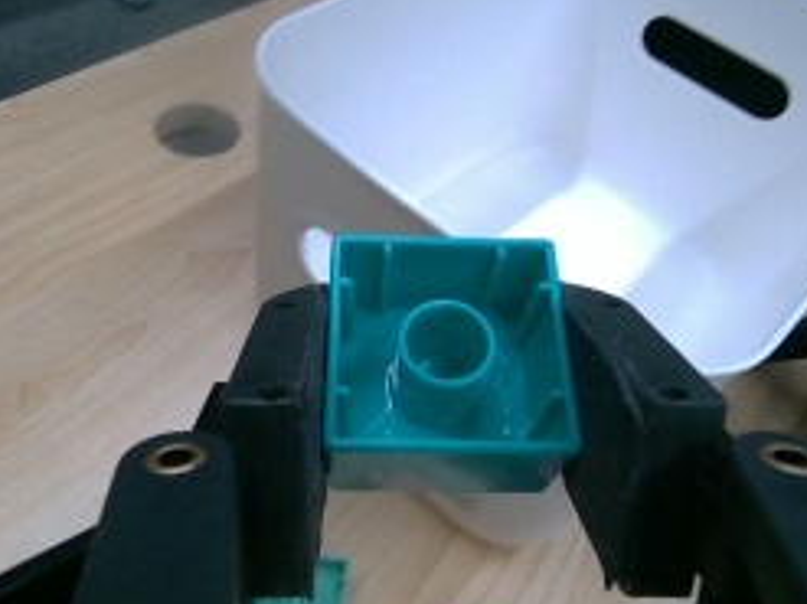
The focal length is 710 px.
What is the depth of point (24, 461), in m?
0.28
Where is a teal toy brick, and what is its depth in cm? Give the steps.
Pixel: (481, 432)
Opposite edges: (449, 491), (455, 240)
Apparent size = √((455 − 449)² + (491 − 240)²) = 251 px
Physical size ≈ 3.7 cm
Distance = focal length × physical size ÷ apparent size = 710 × 3.7 ÷ 251 = 10.5 cm
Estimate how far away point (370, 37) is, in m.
0.28
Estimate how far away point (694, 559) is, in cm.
7.7
